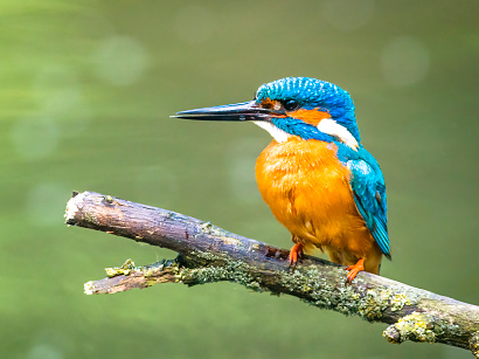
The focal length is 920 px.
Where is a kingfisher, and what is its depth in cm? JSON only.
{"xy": [316, 171], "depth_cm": 35.3}
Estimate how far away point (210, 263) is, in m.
0.340
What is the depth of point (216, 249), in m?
0.338
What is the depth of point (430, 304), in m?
0.333
